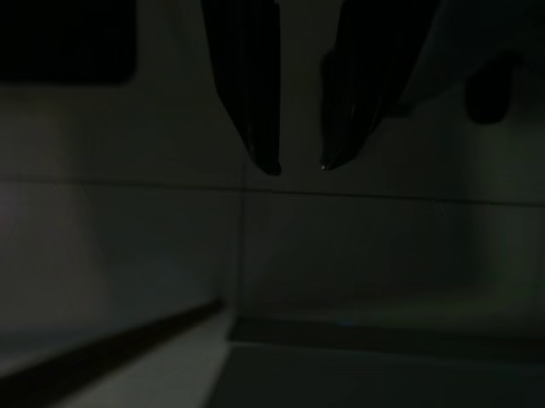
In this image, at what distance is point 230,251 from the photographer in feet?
2.223

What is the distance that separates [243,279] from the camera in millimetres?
682

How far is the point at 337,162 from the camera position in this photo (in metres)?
0.104

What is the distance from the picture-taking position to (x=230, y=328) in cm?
67.8

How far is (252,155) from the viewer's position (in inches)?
3.31

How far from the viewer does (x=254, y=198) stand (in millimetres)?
663

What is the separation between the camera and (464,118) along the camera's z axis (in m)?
0.609

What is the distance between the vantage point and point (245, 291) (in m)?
0.683

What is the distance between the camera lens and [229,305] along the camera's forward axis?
2.247 ft
